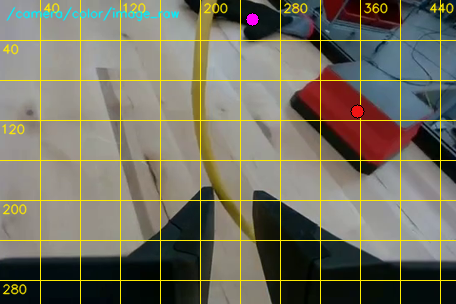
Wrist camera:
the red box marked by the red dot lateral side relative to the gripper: right
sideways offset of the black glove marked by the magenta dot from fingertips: right 5.3 centimetres
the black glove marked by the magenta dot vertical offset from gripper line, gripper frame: up 10.1 centimetres
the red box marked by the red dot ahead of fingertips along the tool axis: 16.0 centimetres
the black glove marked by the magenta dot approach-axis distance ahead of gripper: 35.7 centimetres
